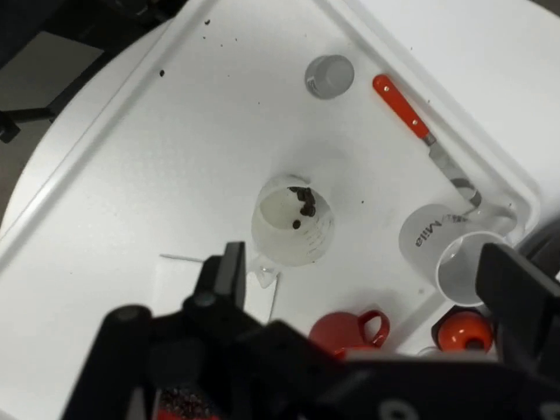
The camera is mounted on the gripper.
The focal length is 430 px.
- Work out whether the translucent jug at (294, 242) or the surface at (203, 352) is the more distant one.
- I think the translucent jug at (294, 242).
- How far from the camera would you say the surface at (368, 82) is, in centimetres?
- Roughly 47.0 centimetres from the viewpoint.
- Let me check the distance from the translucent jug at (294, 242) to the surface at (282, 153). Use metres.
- Around 0.101 metres.
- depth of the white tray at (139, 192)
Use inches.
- Around 18.9 inches.
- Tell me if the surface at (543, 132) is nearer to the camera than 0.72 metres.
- yes
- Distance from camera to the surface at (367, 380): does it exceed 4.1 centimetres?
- yes
